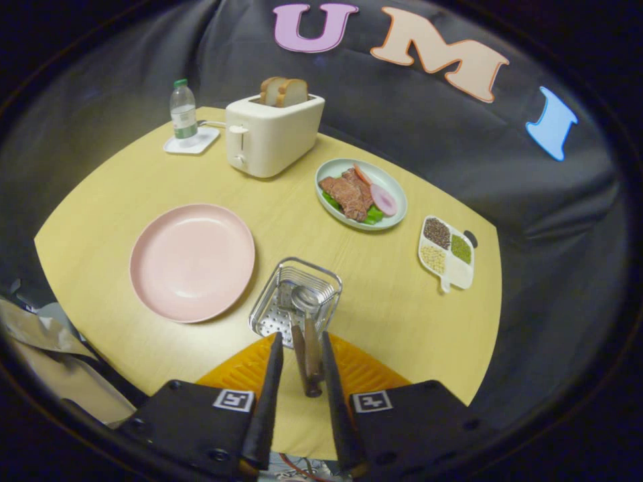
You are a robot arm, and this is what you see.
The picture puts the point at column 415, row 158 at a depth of 57cm.
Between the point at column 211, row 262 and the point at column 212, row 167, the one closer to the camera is the point at column 211, row 262.
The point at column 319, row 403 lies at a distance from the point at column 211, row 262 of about 29cm.
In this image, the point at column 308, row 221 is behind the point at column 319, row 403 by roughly 17cm.
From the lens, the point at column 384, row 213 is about 42cm away.
